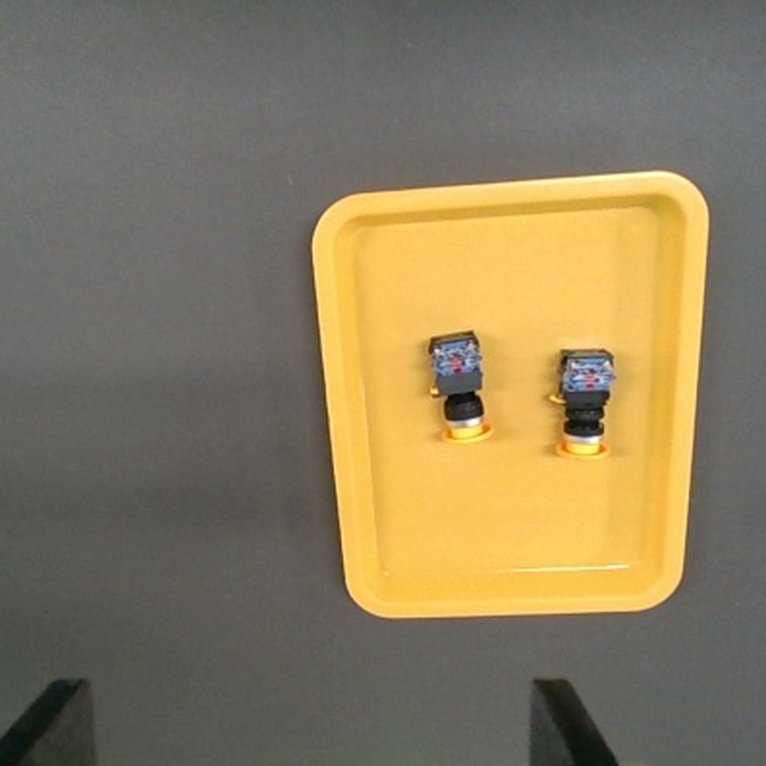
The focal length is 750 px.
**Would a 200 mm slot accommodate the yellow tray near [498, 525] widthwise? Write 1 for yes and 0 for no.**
0

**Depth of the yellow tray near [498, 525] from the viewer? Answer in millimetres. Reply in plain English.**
From the lens, the yellow tray near [498, 525] is about 610 mm away.

